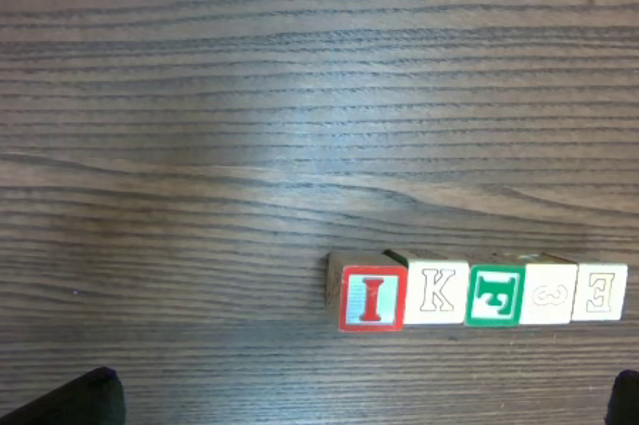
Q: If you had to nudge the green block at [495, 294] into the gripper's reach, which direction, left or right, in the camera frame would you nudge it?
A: left
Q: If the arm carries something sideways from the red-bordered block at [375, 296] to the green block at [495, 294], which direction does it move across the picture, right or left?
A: right
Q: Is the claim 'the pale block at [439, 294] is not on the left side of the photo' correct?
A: yes
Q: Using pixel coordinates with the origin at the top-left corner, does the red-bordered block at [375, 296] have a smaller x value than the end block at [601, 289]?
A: yes
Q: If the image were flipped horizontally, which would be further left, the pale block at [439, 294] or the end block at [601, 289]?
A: the end block
